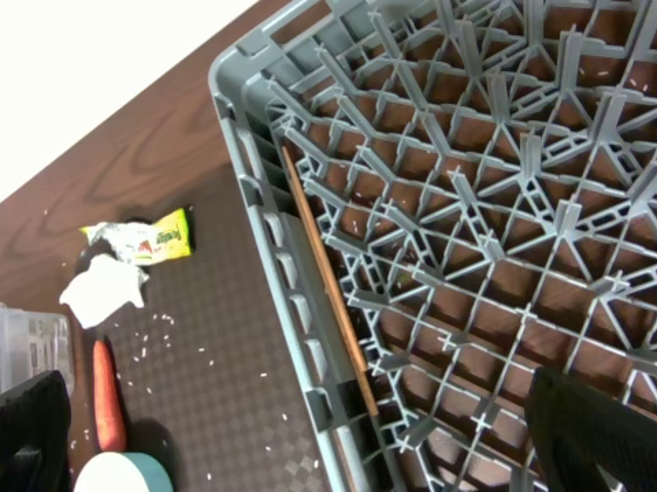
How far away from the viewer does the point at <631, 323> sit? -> about 33.1 cm
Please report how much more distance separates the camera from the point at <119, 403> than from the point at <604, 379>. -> about 18.6 cm
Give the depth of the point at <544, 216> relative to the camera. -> about 36.4 cm
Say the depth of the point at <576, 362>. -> about 34.6 cm
